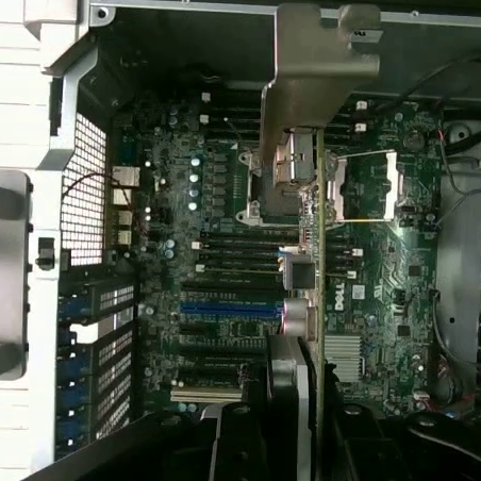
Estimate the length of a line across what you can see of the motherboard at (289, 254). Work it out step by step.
Actual size: about 29.7 cm
Opposite edges: (123, 253), (436, 255)
Size in pixels = sqrt((436 - 123)^2 + (255 - 253)^2) = 313 px
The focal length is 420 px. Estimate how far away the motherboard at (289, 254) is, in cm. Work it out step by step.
Distance from the camera = focal length * actual size / size in pixels = 420 * 29.7 / 313 = 39.9 cm
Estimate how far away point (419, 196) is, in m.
0.401
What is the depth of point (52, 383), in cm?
24.8
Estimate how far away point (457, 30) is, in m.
0.264
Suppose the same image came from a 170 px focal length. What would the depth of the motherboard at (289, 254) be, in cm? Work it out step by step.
Distance from the camera = focal length * actual size / size in pixels = 170 * 29.7 / 313 = 16.1 cm
